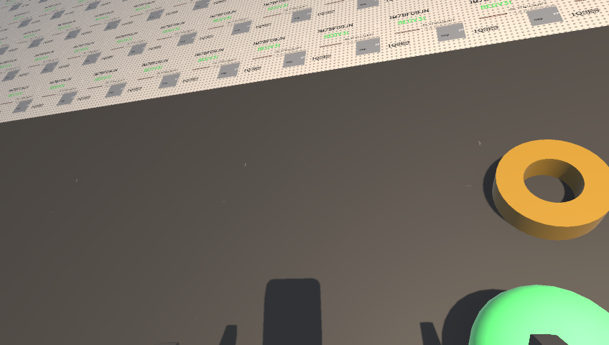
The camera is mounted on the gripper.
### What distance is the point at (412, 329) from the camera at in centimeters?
approximately 22 centimetres

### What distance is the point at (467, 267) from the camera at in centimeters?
approximately 23 centimetres

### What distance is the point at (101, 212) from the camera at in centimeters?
approximately 35 centimetres

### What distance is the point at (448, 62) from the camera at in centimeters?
approximately 33 centimetres

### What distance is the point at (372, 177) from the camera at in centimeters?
approximately 29 centimetres

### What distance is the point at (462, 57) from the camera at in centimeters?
approximately 33 centimetres

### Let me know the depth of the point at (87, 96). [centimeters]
approximately 210 centimetres

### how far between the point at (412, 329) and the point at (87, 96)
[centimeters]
approximately 234 centimetres

